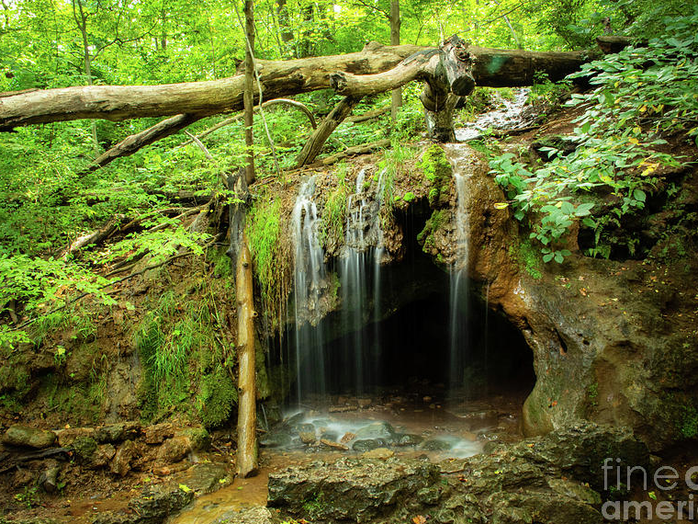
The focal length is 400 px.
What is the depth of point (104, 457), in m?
4.320
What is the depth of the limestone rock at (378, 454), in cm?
469.7
